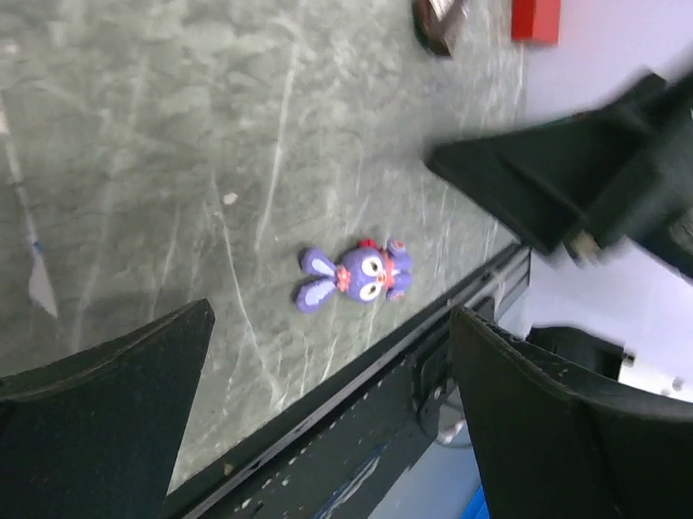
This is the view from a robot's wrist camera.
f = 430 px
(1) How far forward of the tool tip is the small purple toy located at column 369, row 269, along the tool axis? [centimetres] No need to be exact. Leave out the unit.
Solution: 9
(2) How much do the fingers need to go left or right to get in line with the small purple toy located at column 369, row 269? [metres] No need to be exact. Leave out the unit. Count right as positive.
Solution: +0.02
